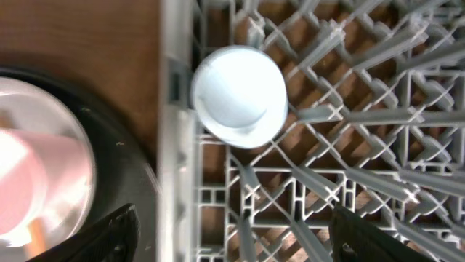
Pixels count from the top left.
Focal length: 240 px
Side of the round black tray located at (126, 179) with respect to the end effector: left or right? left
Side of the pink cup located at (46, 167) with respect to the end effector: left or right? left
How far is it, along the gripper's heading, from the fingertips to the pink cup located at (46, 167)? 6.5 centimeters
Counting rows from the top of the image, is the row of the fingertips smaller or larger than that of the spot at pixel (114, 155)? larger
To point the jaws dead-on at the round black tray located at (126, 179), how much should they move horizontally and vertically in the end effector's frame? left by 10.9 centimeters and down by 7.6 centimeters
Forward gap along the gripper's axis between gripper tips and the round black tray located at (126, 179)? 12.9 centimeters
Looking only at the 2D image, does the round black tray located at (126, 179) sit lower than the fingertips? no
